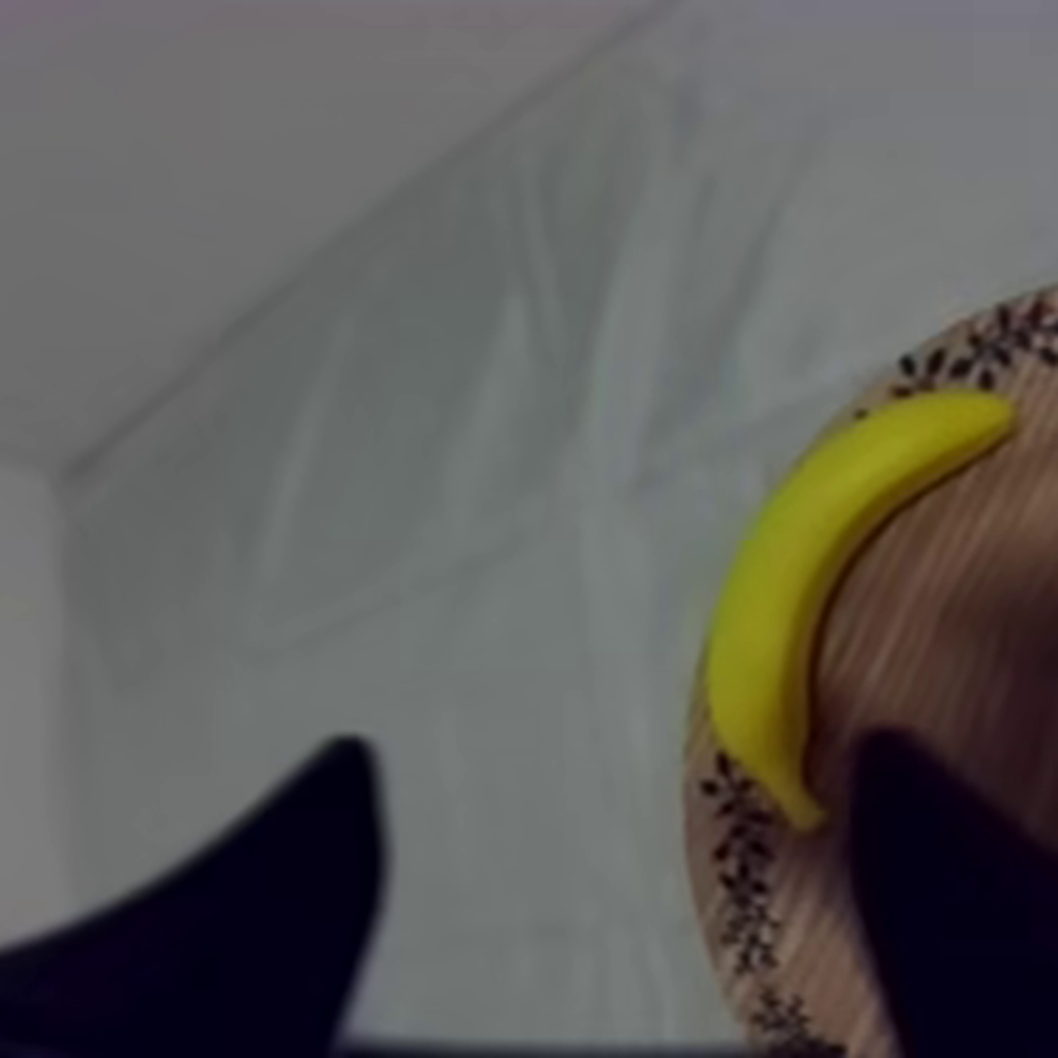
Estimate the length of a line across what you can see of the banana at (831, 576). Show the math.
Real size ≈ 12.9 cm
Edge pixels: (741, 764), (920, 394)
Apparent size = √((920 - 741)² + (764 - 394)²) = 411 px
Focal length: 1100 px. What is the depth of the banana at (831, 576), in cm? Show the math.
Distance = focal length · real size / apparent size = 1100 · 12.9 / 411 = 34.5 cm
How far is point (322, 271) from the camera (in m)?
0.575
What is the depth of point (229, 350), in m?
0.619
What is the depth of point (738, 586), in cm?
33.9
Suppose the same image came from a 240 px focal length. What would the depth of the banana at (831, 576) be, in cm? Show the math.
Distance = focal length · real size / apparent size = 240 · 12.9 / 411 = 7.5 cm
